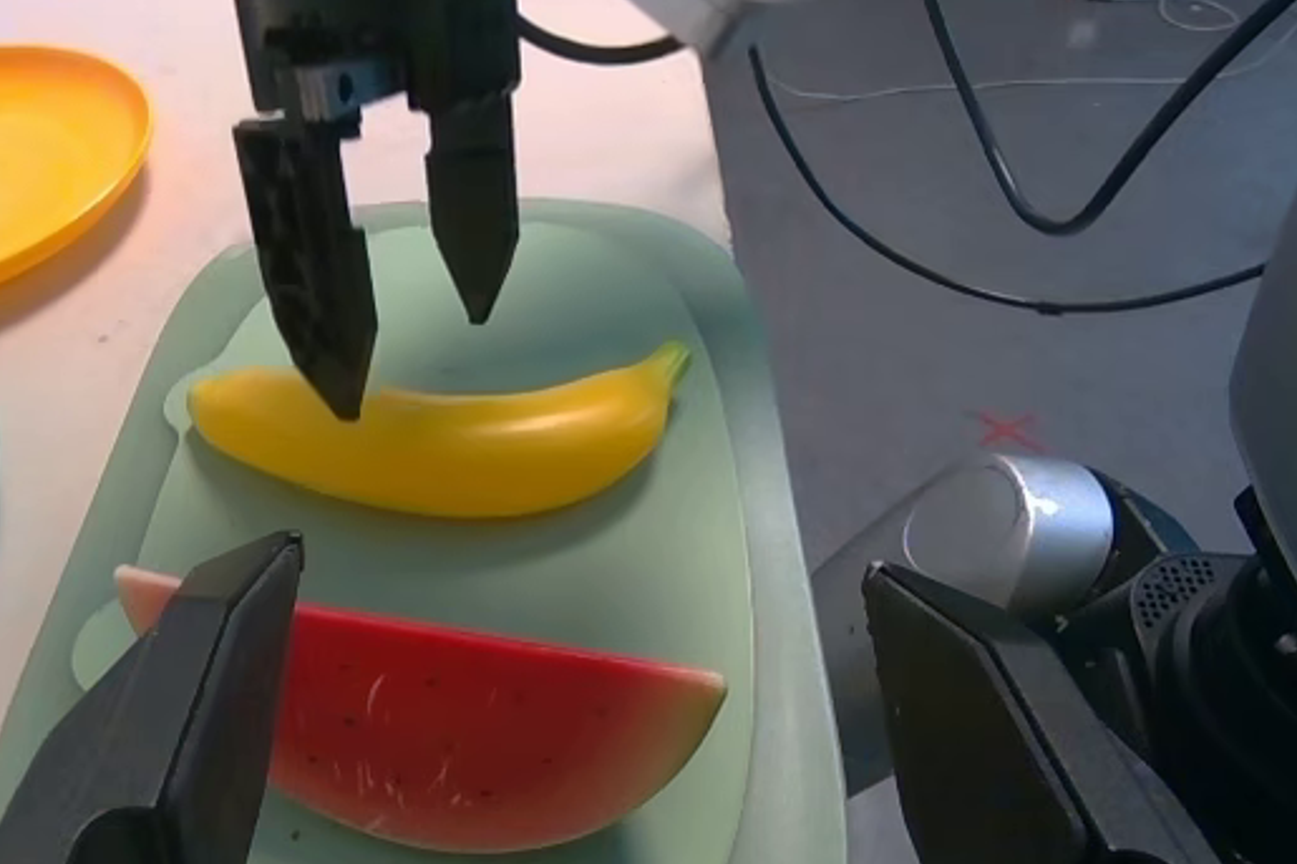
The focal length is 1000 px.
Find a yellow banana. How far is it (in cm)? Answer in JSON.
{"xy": [527, 452], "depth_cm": 27.0}
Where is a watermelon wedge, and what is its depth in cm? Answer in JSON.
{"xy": [426, 734], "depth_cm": 18.7}
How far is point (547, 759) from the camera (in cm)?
18.2
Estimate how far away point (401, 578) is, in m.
0.274
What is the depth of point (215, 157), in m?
0.433
